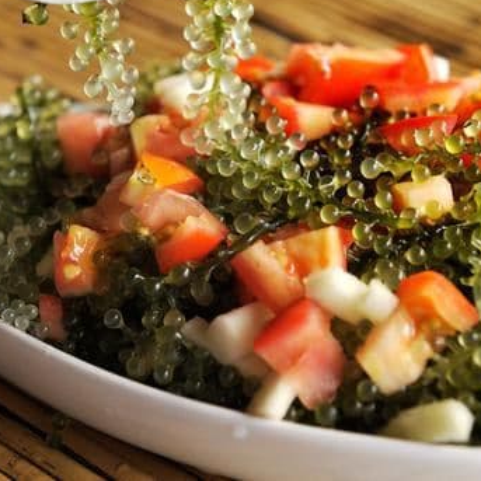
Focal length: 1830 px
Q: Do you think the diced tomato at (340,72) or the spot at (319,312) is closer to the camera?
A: I'd say the spot at (319,312).
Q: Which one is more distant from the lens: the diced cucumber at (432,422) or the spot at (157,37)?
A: My answer is the spot at (157,37).
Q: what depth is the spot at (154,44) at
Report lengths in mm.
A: 566 mm or so.
